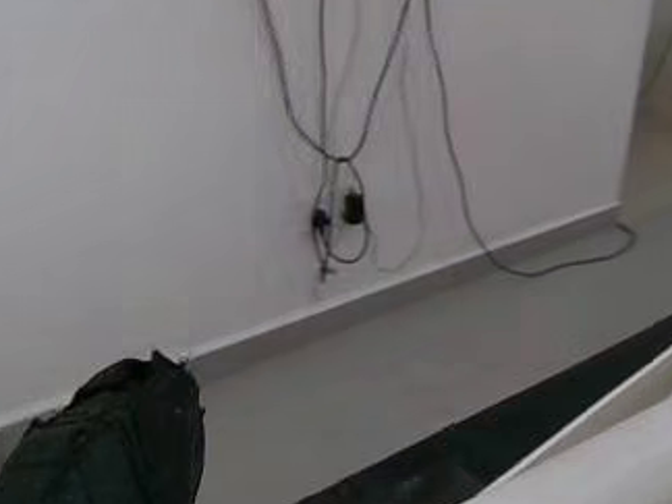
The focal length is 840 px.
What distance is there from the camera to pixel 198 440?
0.330 feet

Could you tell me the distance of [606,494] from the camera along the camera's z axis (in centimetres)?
25.8

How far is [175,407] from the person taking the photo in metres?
0.095

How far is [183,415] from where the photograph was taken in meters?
0.096

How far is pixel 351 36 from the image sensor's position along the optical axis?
138.4 centimetres

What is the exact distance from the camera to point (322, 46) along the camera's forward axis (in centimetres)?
135.2

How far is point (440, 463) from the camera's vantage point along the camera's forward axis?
31.8 cm

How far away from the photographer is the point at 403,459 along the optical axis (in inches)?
12.65

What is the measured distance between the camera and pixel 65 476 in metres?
0.075
